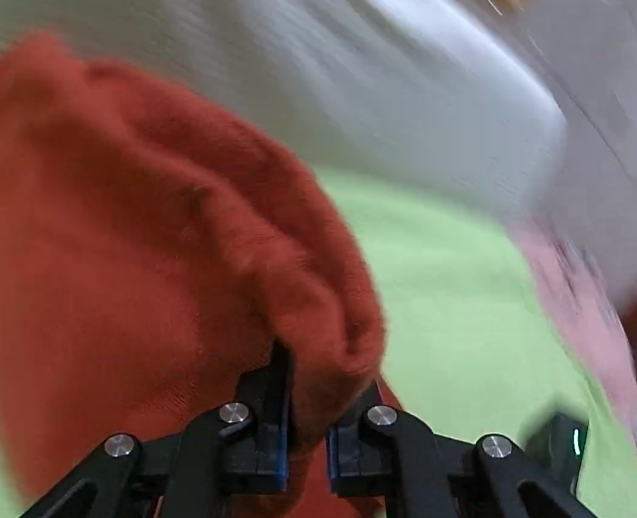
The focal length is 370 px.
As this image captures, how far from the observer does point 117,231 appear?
127 millimetres

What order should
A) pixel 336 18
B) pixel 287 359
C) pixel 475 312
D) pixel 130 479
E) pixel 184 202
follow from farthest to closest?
pixel 475 312, pixel 336 18, pixel 184 202, pixel 287 359, pixel 130 479

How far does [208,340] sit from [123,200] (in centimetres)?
6.2

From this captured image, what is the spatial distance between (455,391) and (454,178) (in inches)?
14.71

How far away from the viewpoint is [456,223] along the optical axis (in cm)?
59.2

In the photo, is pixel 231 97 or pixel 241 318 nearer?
pixel 241 318

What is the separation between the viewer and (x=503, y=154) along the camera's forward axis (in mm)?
626

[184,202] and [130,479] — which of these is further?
[184,202]

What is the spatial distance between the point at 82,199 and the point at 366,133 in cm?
39.1

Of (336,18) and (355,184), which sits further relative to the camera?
(355,184)

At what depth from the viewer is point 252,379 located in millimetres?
89

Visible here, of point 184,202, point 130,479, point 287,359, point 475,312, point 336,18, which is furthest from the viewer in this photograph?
point 475,312

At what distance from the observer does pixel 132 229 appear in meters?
0.127

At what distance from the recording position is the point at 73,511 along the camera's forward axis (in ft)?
0.149

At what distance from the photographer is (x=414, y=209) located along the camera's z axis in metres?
0.536

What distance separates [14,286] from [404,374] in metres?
0.304

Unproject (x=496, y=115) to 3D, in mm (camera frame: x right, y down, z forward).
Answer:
(315, -248, 569)

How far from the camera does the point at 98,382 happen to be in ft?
0.348

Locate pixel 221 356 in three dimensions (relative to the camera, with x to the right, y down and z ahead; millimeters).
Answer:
(-31, 31, 115)

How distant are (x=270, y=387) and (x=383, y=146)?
44.6 centimetres

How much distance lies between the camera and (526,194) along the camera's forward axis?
730 millimetres

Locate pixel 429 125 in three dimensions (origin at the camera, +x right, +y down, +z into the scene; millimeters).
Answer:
(162, -192, 502)

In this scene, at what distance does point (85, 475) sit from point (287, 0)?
1.299 feet
